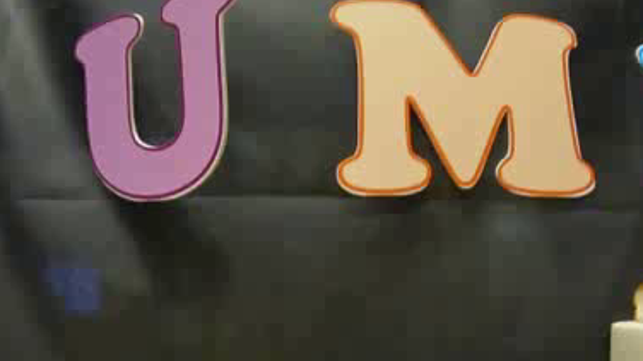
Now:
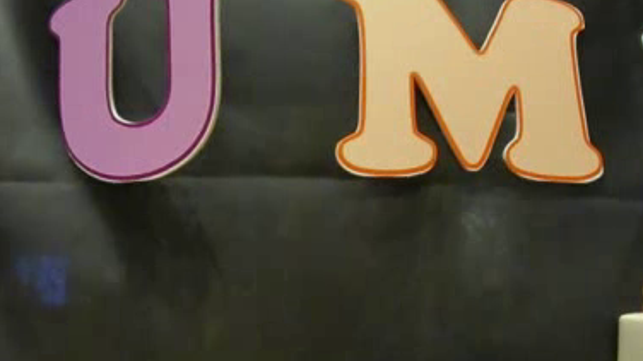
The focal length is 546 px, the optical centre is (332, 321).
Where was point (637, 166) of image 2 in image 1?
[630, 179]
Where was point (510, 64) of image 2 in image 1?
[502, 84]
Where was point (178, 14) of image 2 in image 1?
[188, 46]
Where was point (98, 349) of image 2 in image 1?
[123, 354]
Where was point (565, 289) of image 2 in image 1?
[560, 298]
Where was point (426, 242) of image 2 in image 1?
[425, 255]
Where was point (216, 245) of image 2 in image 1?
[230, 259]
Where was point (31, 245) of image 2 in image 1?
[64, 258]
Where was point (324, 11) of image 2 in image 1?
[324, 38]
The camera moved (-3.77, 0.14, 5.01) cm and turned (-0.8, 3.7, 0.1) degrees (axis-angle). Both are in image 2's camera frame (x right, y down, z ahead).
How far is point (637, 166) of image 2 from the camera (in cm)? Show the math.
Match in image 1: (630, 179)
Lens distortion: too large to triangulate
Estimated depth ≈ 60.6 cm
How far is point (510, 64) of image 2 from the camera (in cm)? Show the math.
Match in image 1: (502, 84)
Lens distortion: too large to triangulate
Estimated depth ≈ 57.3 cm
